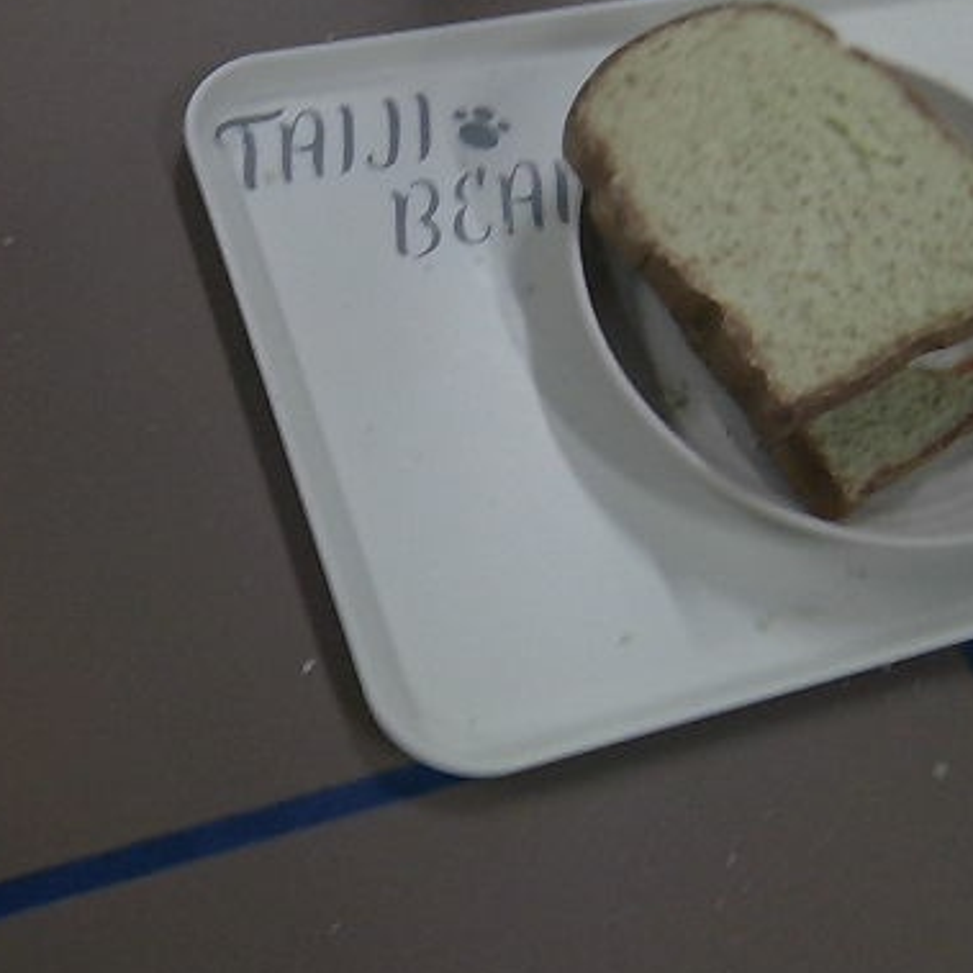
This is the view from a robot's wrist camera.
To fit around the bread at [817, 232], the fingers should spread 14 cm.
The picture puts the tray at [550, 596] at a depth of 37 cm.
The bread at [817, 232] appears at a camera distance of 38 cm.
